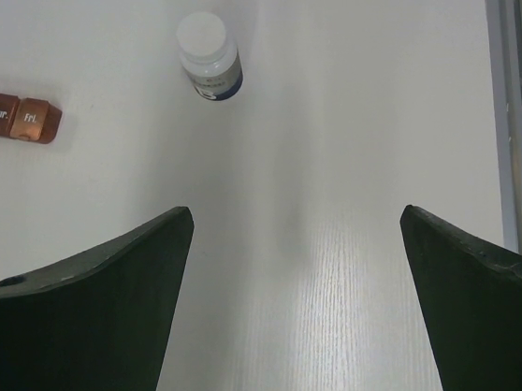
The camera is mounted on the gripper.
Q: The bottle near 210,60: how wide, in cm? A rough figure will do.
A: 5 centimeters
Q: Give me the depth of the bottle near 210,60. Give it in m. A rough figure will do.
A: 0.29 meters
